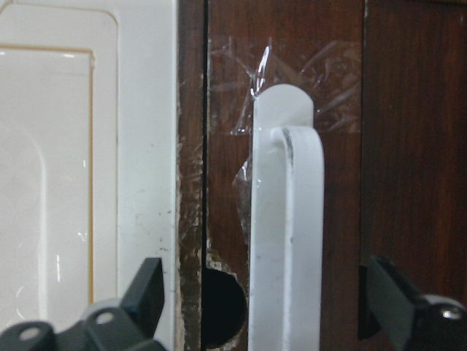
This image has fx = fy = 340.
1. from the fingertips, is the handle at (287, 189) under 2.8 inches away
yes
